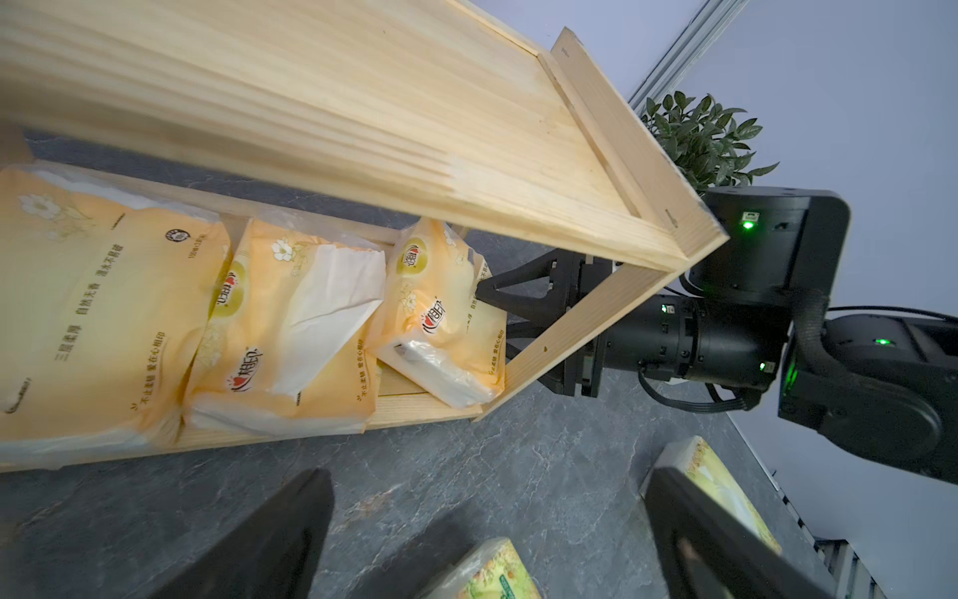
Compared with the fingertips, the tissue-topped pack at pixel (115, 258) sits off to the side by 7 inches to the left.
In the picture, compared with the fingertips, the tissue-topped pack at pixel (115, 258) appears higher.
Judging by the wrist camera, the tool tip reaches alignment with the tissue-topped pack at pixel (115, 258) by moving up.
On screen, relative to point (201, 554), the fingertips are higher.
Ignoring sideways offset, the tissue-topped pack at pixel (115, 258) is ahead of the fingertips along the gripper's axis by 4 inches.
